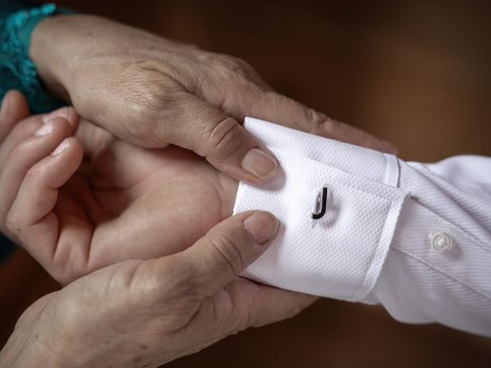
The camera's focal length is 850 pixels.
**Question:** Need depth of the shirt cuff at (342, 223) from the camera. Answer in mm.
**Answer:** It's roughly 373 millimeters from the lens.

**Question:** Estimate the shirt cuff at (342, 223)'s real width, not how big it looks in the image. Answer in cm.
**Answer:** Roughly 7.7 centimeters.

